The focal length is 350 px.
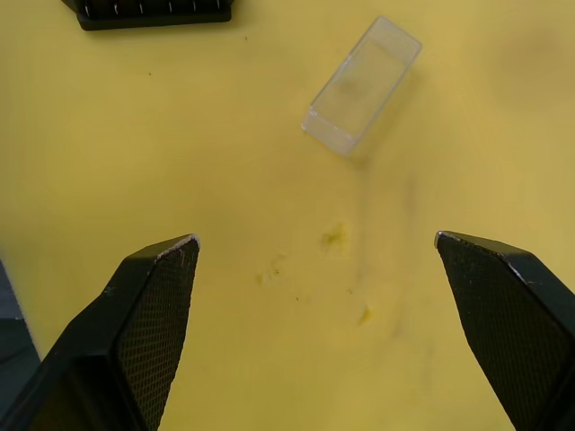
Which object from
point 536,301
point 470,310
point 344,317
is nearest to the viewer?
point 536,301

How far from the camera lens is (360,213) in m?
0.231

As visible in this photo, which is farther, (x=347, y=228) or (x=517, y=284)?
(x=347, y=228)

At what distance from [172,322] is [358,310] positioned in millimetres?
151

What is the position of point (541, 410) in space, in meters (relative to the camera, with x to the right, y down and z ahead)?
(0.046, 0.036, 0.063)

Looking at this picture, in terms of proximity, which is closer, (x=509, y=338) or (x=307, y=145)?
(x=509, y=338)

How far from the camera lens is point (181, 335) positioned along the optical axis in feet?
0.287

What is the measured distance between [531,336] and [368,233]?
6.44 inches

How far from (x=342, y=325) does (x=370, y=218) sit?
0.071m

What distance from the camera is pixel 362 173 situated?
0.237 meters

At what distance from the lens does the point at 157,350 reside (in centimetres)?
7.1

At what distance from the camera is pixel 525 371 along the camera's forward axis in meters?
0.067

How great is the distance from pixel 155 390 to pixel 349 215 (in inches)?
6.92

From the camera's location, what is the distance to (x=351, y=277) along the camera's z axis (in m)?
0.217

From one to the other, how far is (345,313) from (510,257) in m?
0.143

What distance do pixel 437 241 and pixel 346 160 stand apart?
13.7 cm

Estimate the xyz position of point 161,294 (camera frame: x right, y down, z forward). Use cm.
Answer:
(-2.7, 1.7, 7.4)

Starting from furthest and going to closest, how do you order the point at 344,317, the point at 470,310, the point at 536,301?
the point at 344,317, the point at 470,310, the point at 536,301

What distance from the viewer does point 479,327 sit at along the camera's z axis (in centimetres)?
8.3

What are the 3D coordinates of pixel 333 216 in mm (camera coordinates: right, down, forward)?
(28, 1, 225)

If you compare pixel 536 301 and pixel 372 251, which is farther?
pixel 372 251

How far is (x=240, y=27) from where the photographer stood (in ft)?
0.777

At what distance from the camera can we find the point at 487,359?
8.0 centimetres
